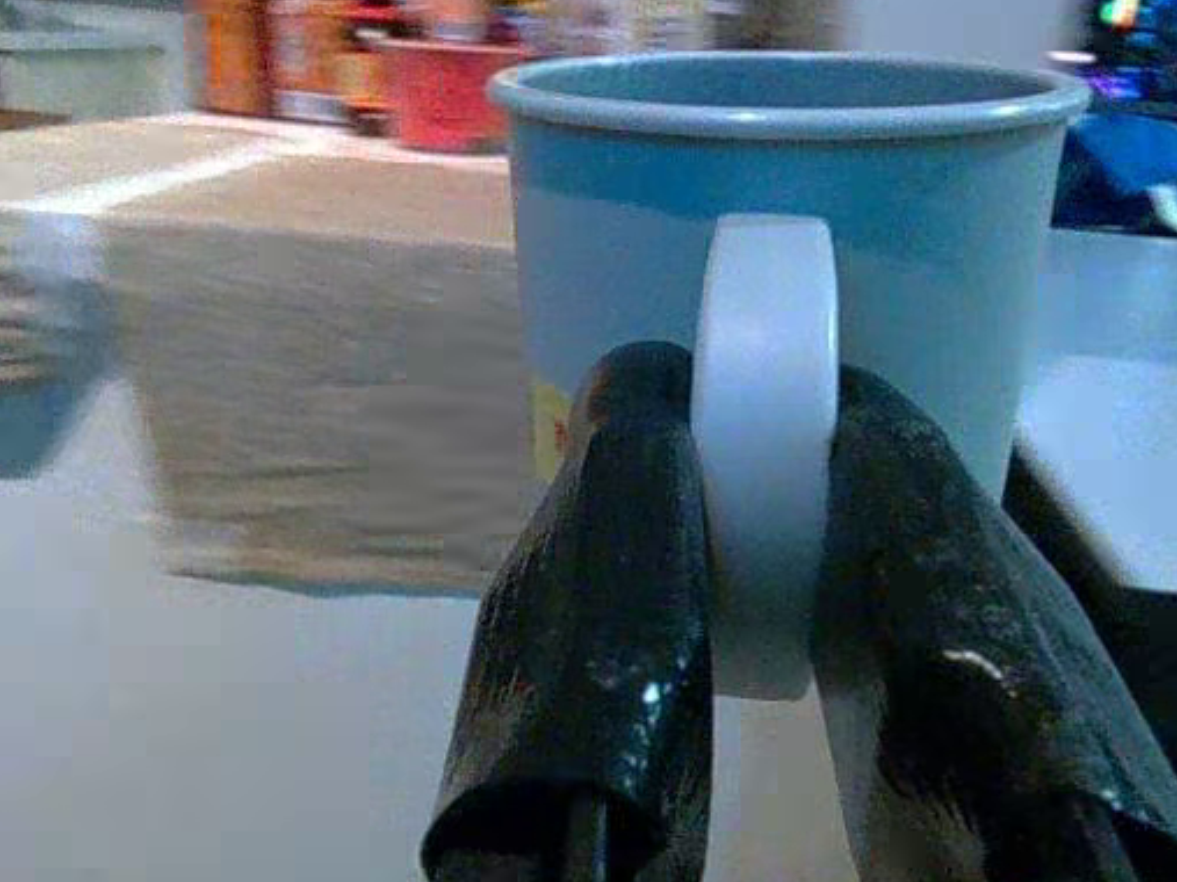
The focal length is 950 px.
Q: So how long's the handle at pixel x=762, y=442?
A: About 4.6 cm.
Q: Distance from the handle at pixel x=762, y=442 to the mug at pixel x=797, y=254?
A: Approximately 2.2 cm.
Q: how wide would u say the handle at pixel x=762, y=442 is
A: Best guess: 1.0 cm.
